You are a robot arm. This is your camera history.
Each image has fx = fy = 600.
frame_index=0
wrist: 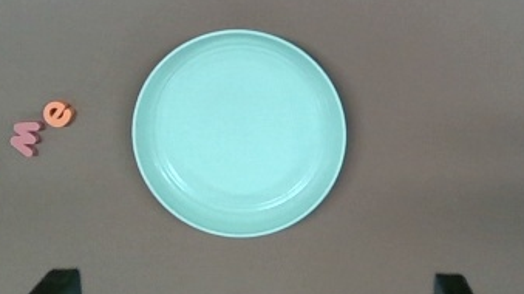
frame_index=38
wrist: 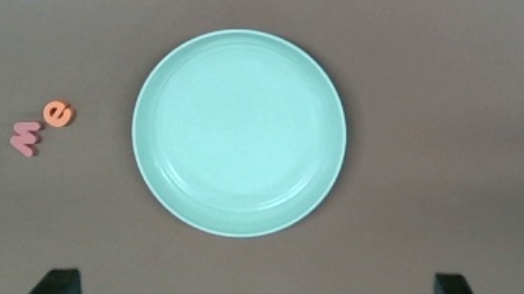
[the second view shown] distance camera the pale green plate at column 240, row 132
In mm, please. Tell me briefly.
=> It's 577 mm away.
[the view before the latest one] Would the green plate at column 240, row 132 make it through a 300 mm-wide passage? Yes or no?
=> Yes.
